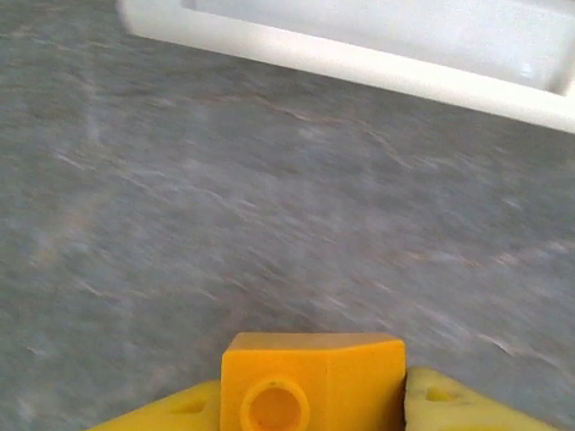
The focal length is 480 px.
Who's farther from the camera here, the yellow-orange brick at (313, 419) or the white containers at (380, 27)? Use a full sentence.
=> Of the pair the yellow-orange brick at (313, 419) and the white containers at (380, 27), the one farther out is the white containers.
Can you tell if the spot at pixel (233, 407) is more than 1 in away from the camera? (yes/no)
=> Yes.
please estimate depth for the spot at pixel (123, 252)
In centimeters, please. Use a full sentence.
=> Relative to the camera, the spot at pixel (123, 252) sits at a depth of 13.3 cm.
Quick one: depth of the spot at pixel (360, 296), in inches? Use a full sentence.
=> Along the camera's viewing axis, the spot at pixel (360, 296) is 5.3 in out.
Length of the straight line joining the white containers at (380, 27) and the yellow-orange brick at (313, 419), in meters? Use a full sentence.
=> In the real scene, the white containers at (380, 27) and the yellow-orange brick at (313, 419) are separated by 0.084 m, point to point.
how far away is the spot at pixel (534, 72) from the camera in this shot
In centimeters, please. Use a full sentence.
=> The spot at pixel (534, 72) appears at a camera distance of 10.9 cm.
